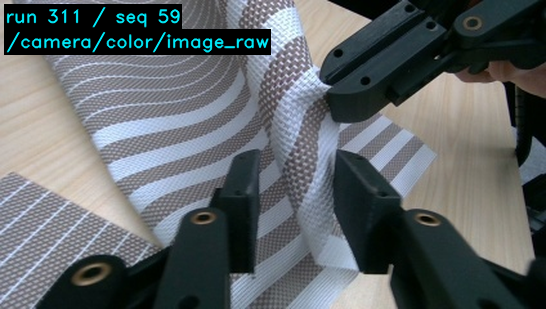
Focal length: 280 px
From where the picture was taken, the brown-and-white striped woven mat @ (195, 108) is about 21.8 centimeters away.
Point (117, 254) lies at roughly 14.3 centimeters from the camera.
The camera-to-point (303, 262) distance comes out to 16.0 centimeters.
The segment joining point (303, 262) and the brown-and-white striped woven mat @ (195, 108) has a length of 13.7 centimeters.
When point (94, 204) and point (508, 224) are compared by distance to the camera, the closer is point (94, 204).
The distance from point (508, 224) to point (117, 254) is 27.1 centimeters.
